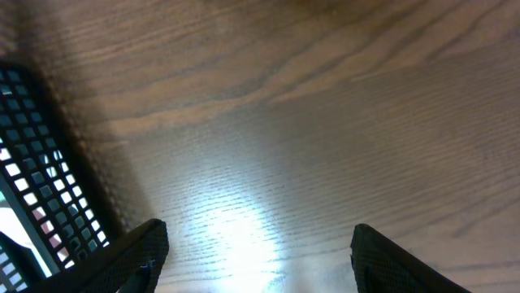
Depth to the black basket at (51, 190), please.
About 9 inches.
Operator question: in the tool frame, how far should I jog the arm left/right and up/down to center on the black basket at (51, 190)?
7 inches to the left, 2 inches down.
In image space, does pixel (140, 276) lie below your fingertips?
Yes.
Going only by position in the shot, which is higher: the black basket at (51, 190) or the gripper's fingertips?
The black basket at (51, 190).
